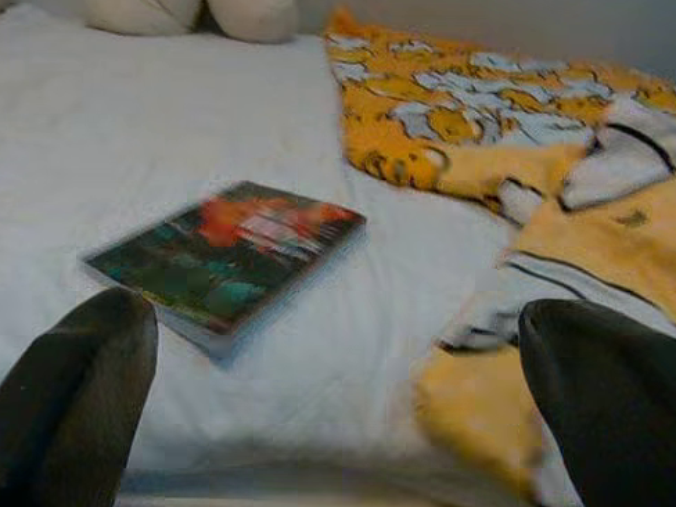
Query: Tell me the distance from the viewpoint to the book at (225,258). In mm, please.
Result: around 441 mm
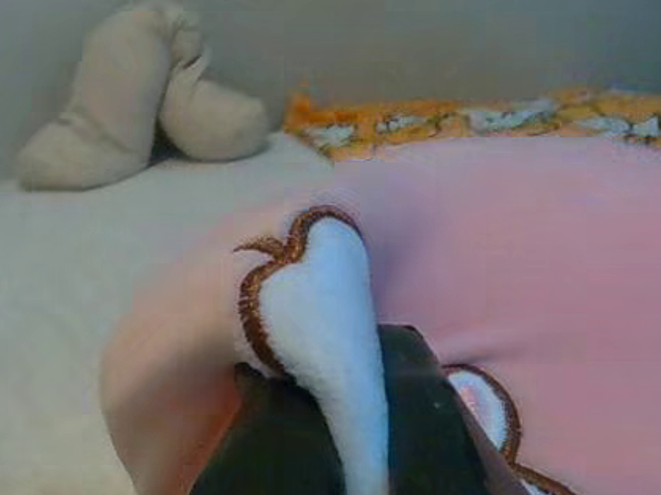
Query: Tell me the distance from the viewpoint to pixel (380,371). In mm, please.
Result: around 71 mm
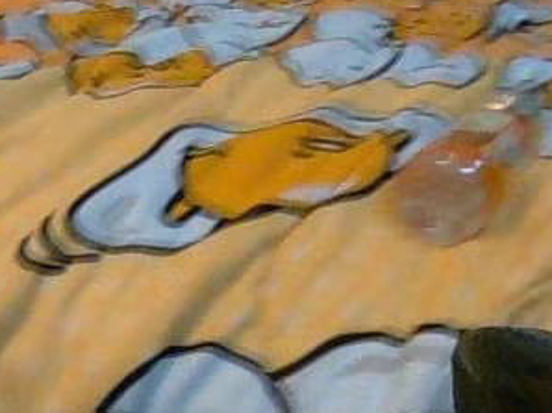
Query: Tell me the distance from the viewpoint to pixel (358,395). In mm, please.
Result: around 340 mm
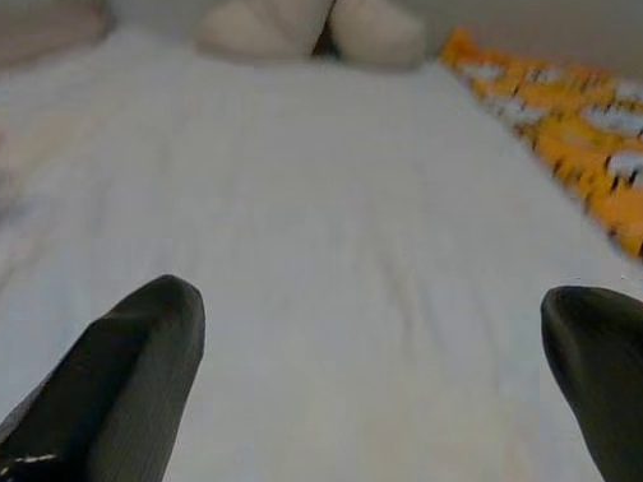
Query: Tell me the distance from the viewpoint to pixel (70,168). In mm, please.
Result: around 520 mm
